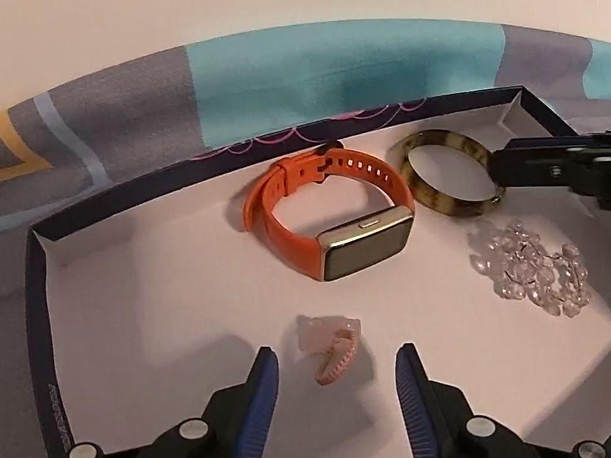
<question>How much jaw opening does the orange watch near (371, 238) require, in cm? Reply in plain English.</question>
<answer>The width of the orange watch near (371, 238) is 6.8 centimeters.</answer>
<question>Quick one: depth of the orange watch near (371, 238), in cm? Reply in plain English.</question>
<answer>The orange watch near (371, 238) has a depth from the camera of 14.7 centimeters.</answer>
